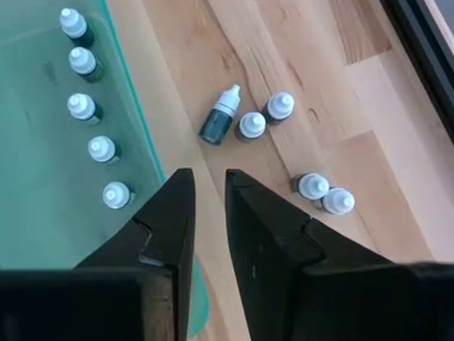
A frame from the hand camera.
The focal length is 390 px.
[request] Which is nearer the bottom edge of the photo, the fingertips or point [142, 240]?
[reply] Point [142, 240]
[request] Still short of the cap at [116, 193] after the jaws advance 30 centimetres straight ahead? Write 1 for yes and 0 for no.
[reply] 0
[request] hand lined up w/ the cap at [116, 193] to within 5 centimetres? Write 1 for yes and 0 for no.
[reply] 0
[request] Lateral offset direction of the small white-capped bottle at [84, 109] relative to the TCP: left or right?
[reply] Left
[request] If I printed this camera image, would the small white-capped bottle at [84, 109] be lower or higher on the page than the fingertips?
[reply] Higher
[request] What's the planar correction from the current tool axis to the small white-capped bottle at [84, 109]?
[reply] 0.078 metres left / 0.032 metres down
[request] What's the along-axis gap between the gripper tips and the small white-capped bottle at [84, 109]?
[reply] 0.165 metres
